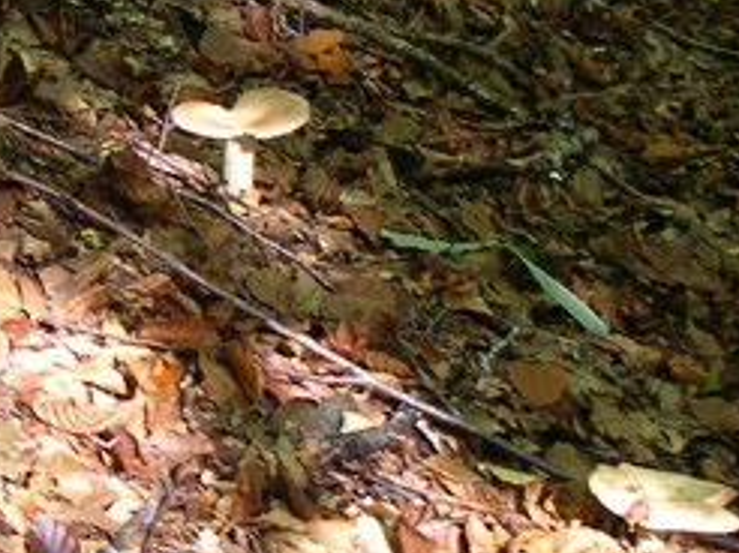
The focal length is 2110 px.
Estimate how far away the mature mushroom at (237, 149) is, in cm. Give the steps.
Edge pixels: (300, 94), (225, 193)
Physical span ≈ 9.6 cm
Span in pixels = √((300 - 225)² + (193 - 94)²) = 124 px
Distance from the camera = focal length · physical span / span in pixels = 2110 · 9.6 / 124 = 163.4 cm
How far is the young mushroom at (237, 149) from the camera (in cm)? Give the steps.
Edge pixels: (302, 95), (227, 195)
Physical span ≈ 9.6 cm
Span in pixels = √((302 - 227)² + (195 - 95)²) = 125 px
Distance from the camera = focal length · physical span / span in pixels = 2110 · 9.6 / 125 = 162.0 cm
